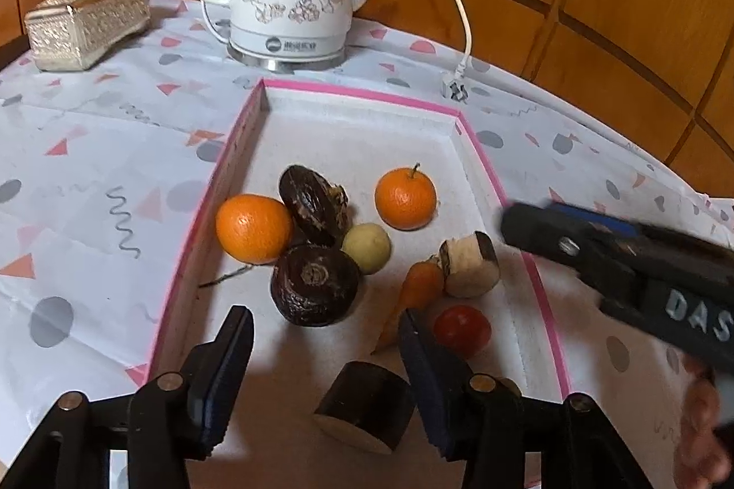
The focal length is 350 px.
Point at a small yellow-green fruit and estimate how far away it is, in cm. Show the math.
Location: (366, 247)
Opposite edges: (352, 226), (385, 265)
Span in the image = sqrt((385 - 352)^2 + (265 - 226)^2) = 51 px
Real span ≈ 2.8 cm
Depth = focal length * real span / span in the image = 350 * 2.8 / 51 = 19.2 cm
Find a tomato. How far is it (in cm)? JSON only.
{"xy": [462, 330], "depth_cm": 15.4}
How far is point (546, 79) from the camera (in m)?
0.45
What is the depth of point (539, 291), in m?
0.17
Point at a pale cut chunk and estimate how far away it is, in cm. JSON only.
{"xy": [469, 264], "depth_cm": 17.5}
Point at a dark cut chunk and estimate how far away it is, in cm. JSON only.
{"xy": [366, 407], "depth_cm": 11.1}
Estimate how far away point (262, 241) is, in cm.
16.6
